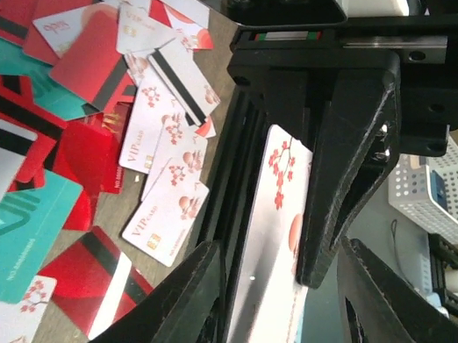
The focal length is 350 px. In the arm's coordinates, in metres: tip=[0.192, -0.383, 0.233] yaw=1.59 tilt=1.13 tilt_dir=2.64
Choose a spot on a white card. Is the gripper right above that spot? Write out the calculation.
White card: pixel (17, 320)
Spot straight below the gripper: (270, 262)
Offset right in the picture ≈ -0.011 m
Offset up in the picture ≈ -0.019 m
Picture right, in the arm's axes = (cos(yaw), sin(yaw)) = (cos(1.59), sin(1.59)) = (-0.019, 1.000)
Picture up, in the arm's axes = (-sin(yaw), cos(yaw)) = (-1.000, -0.019)
Move = offset right × picture right + offset up × picture up = -0.011 × (-0.019, 1.000) + (-0.019) × (-1.000, -0.019) = (0.019, -0.011) m
Goal = tip + move = (0.192, -0.383) + (0.019, -0.011) = (0.211, -0.394) m
Distance to move = √(0.019² + (-0.011)²) = 0.022 m
Lined up (within 0.02 m)? 0.022 ≥ 0.02, so no
